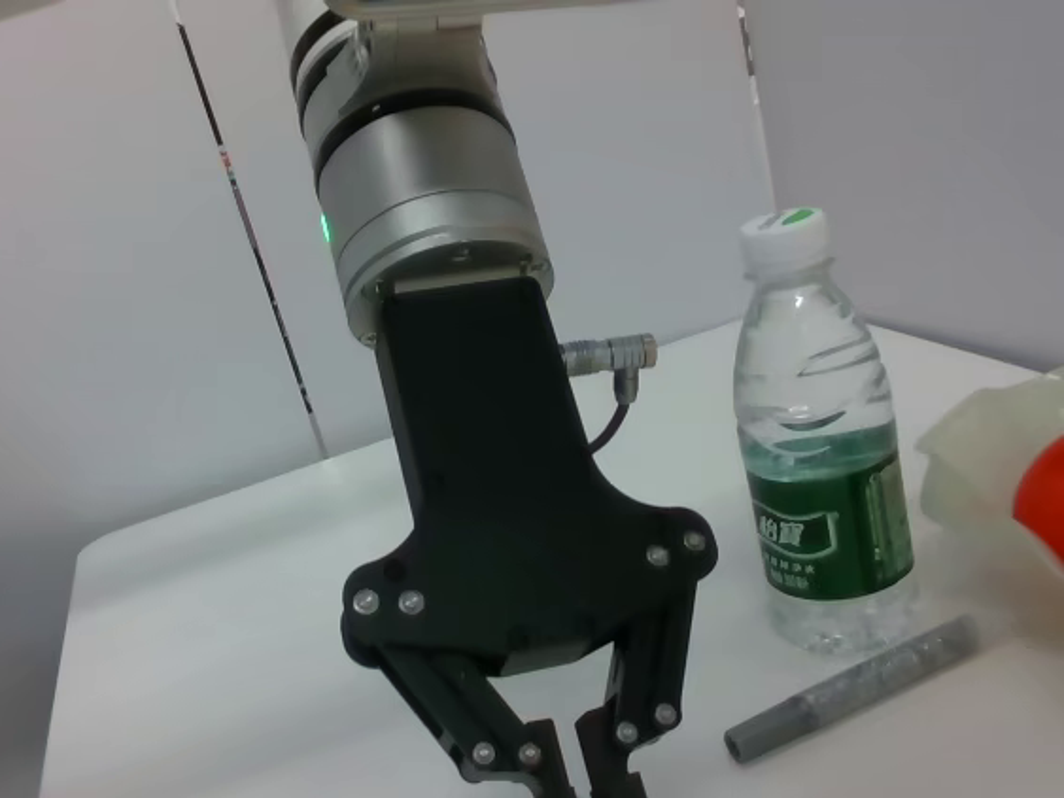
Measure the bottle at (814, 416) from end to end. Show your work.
Real size ≈ 17.7 cm
Edge pixels: (786, 212), (848, 650)
Size in the image = √((848 - 786)² + (650 - 212)²) = 442 px
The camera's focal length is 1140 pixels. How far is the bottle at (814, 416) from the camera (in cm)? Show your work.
Distance = focal length × real size / size in the image = 1140 × 17.7 / 442 = 45.7 cm
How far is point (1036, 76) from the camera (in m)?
0.62
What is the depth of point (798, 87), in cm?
83.1
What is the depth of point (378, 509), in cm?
75.0
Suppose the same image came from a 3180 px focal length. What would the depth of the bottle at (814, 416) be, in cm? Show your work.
Distance = focal length × real size / size in the image = 3180 × 17.7 / 442 = 127.3 cm
